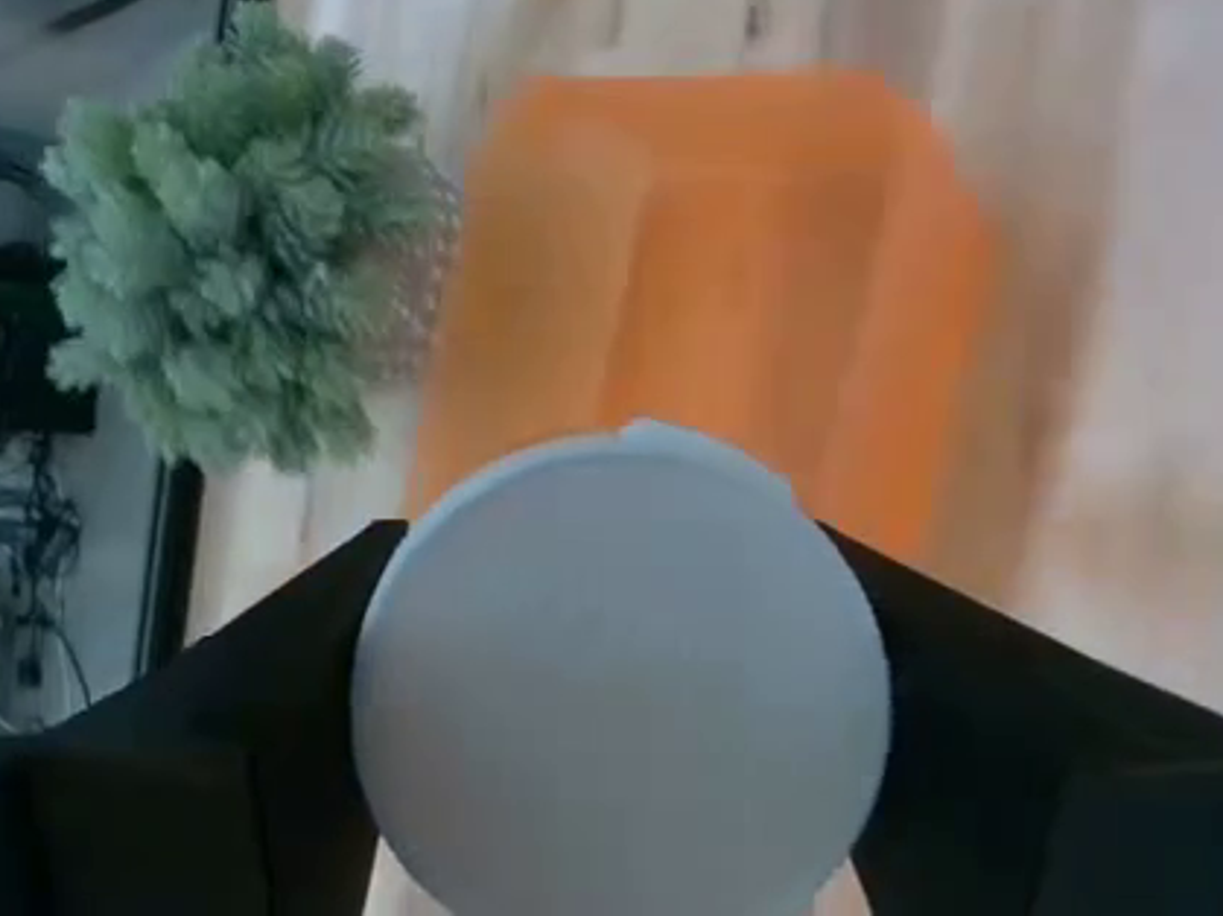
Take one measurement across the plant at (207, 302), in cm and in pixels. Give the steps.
Actual size ≈ 13.8 cm
Edges: (164, 456), (286, 27)
Size in the image = √((286 − 164)² + (456 − 27)²) = 446 px
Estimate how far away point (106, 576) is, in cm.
240.0
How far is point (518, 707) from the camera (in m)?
0.08
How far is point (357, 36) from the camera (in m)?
0.42
